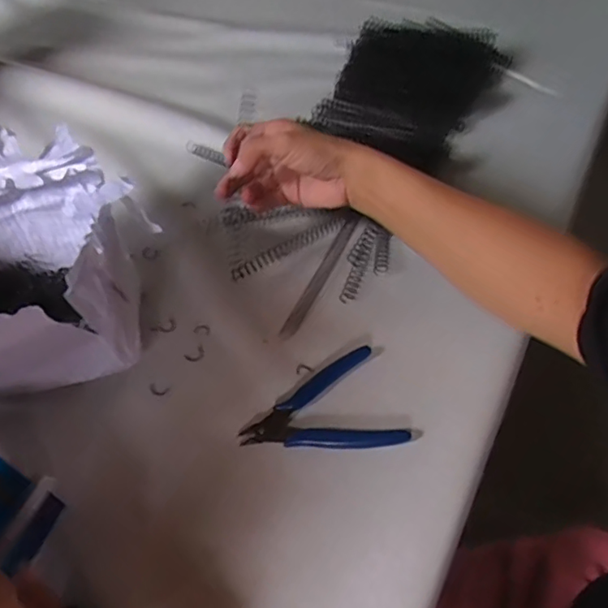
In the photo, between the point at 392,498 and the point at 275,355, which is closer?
the point at 392,498

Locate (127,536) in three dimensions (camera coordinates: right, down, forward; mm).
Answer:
(-122, 160, 373)

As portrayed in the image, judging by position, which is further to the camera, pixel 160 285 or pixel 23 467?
pixel 160 285

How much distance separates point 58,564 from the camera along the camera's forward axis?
0.360m

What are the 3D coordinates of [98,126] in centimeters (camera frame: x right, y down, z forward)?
(-24.9, -21.5, 65.6)

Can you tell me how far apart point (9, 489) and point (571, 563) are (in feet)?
1.492

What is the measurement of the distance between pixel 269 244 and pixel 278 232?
0.015 meters

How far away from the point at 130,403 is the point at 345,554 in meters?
0.202

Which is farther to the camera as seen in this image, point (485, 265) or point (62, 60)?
point (62, 60)

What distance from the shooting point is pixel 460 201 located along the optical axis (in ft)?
1.331

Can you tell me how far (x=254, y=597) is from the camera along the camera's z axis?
34.6 centimetres

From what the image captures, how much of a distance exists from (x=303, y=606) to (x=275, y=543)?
4.2 centimetres

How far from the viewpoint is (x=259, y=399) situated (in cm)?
42.7

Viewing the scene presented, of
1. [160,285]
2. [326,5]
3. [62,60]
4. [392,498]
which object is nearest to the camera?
[392,498]

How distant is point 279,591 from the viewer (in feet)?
1.138

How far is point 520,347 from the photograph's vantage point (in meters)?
0.416

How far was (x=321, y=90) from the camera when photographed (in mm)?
677

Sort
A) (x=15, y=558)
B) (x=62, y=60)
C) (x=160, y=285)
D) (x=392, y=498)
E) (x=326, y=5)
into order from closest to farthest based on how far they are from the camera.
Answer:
1. (x=15, y=558)
2. (x=392, y=498)
3. (x=160, y=285)
4. (x=62, y=60)
5. (x=326, y=5)

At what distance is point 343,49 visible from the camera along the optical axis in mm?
699

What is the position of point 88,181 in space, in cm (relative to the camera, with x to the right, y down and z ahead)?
(-17.9, -10.2, 45.1)

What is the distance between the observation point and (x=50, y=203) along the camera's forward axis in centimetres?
46.4

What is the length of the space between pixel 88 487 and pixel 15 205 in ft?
0.806

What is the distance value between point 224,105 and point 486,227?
402mm
